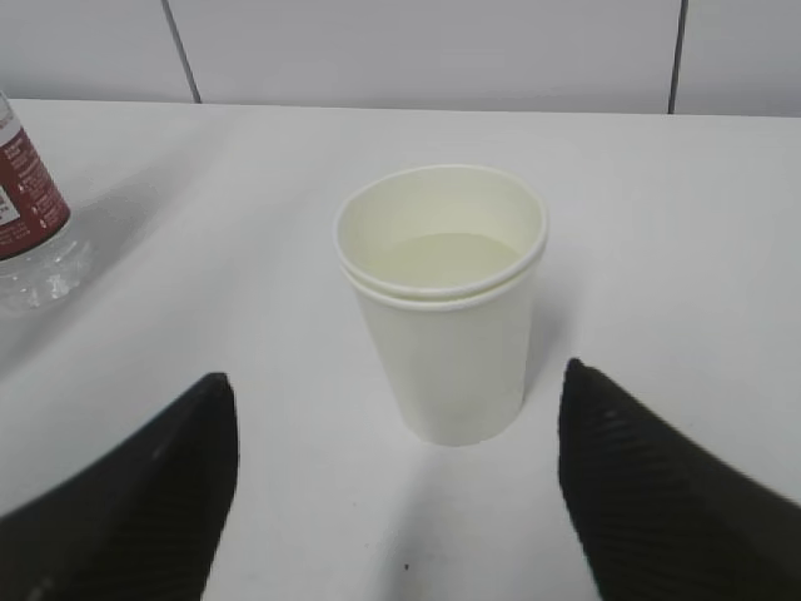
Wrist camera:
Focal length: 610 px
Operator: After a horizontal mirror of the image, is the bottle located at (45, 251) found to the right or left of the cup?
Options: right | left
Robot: right
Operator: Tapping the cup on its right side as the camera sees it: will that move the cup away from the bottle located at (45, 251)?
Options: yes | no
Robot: no
